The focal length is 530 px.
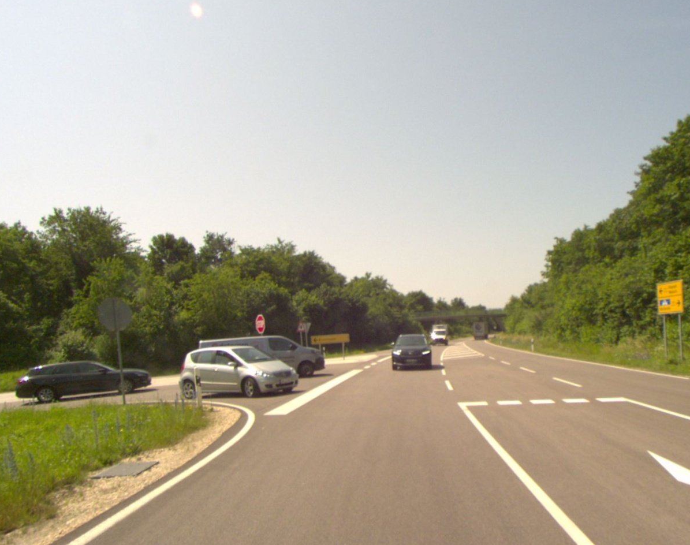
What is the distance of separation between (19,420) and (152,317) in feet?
86.5

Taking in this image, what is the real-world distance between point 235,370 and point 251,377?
0.62 meters

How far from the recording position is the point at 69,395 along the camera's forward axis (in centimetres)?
2072

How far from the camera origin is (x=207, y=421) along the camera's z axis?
40.3ft

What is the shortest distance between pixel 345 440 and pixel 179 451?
8.95 feet

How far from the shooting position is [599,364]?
23.2 meters

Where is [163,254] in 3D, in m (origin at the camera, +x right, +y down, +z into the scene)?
(-22.00, -1.76, 69.01)

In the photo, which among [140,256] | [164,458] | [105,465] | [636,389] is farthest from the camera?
[140,256]

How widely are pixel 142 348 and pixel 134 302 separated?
8710 millimetres

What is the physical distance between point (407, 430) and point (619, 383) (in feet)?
31.3

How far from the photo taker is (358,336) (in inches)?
2591

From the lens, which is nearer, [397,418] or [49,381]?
[397,418]

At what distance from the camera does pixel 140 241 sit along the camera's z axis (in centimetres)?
5819

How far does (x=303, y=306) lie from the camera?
52724 millimetres

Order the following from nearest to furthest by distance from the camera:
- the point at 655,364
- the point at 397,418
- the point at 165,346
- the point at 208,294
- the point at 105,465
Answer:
the point at 105,465 < the point at 397,418 < the point at 655,364 < the point at 165,346 < the point at 208,294

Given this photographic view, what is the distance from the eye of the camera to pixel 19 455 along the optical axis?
10.6 metres

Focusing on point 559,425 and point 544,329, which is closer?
point 559,425

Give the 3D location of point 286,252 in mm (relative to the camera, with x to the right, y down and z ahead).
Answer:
(-7099, -2267, 70227)

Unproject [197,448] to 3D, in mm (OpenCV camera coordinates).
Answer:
(-2409, 2950, 8765)

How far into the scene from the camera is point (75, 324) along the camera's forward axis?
45.1 metres

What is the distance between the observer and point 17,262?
49.4 metres

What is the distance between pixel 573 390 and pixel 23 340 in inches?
1652

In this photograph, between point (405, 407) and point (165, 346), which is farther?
point (165, 346)
